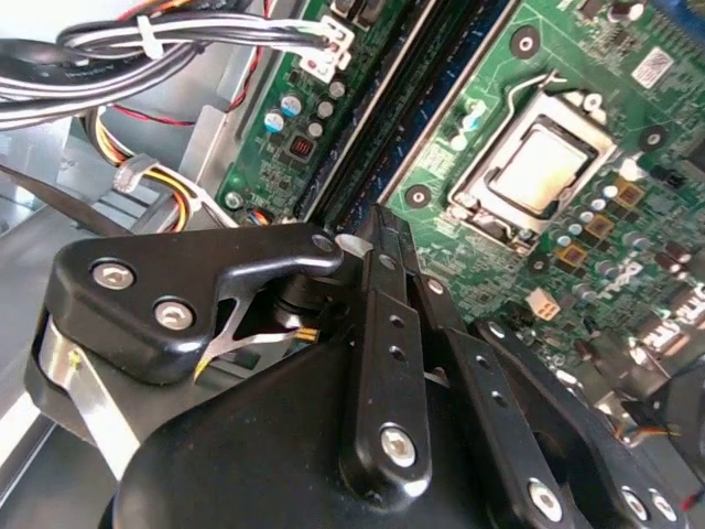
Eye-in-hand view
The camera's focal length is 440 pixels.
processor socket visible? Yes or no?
yes
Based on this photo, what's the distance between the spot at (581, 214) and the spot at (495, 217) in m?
0.040 meters
